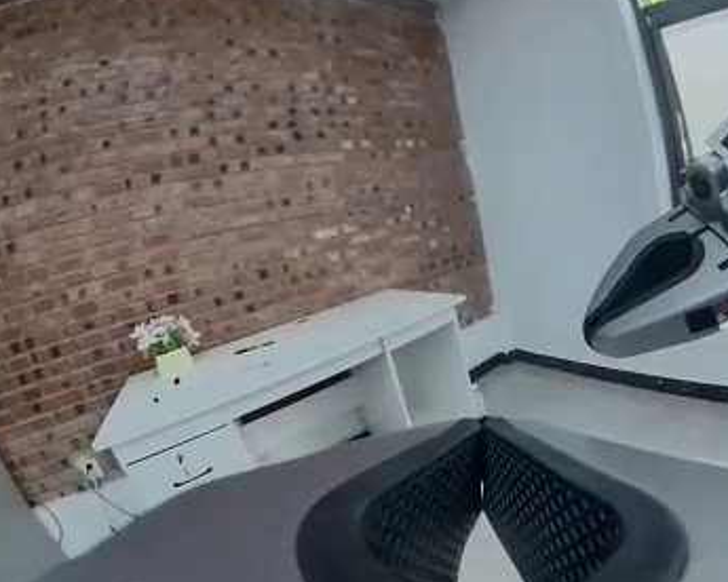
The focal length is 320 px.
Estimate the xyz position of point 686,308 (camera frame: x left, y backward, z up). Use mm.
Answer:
(-159, -108, -14)

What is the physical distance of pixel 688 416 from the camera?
0.920 metres

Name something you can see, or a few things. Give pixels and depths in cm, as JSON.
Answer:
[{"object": "desk", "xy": [304, 351], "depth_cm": 108.7}]

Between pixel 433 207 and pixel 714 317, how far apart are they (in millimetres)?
1826

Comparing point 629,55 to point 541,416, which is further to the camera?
point 541,416

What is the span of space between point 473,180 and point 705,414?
190.4 centimetres

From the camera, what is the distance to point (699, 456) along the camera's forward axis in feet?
2.404

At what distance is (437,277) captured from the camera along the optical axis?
1.888 m

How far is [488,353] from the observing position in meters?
2.069

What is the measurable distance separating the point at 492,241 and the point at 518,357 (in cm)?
83.8

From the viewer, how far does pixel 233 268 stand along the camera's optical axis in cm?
145.1

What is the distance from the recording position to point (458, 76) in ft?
5.830

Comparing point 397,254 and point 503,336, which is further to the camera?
point 503,336

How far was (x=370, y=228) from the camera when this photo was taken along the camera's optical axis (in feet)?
5.562

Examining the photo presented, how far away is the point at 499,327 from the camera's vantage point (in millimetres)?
2083

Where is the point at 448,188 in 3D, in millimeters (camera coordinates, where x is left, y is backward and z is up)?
(-496, -1871, 635)

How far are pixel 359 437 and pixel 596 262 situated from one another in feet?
5.028

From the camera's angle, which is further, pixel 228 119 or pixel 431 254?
pixel 431 254
